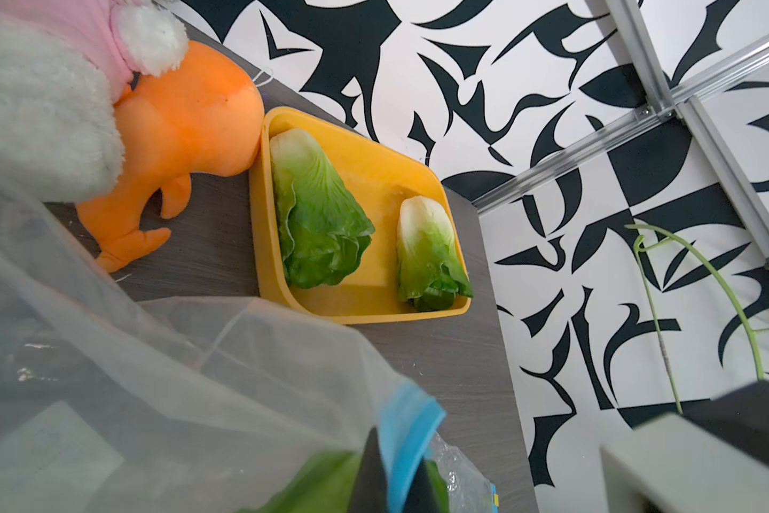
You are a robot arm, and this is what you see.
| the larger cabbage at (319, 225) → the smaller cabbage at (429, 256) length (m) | 0.207 |
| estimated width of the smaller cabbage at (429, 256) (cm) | 9.6 |
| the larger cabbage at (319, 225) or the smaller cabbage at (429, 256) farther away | smaller cabbage |
